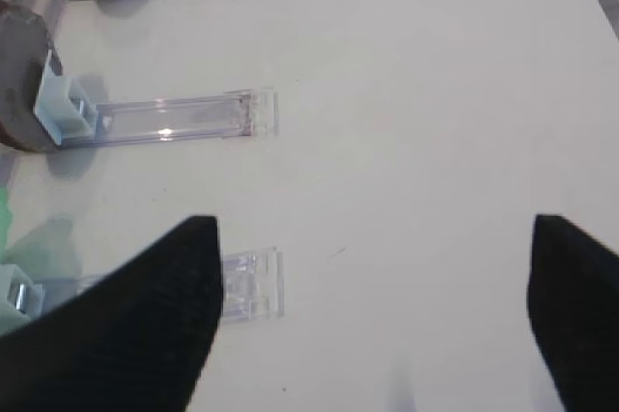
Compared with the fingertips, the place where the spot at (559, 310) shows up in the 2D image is lower.
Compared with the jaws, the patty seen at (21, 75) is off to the left.
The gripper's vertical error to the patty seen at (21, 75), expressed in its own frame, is 0.9 inches down.
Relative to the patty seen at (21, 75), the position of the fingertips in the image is lower.
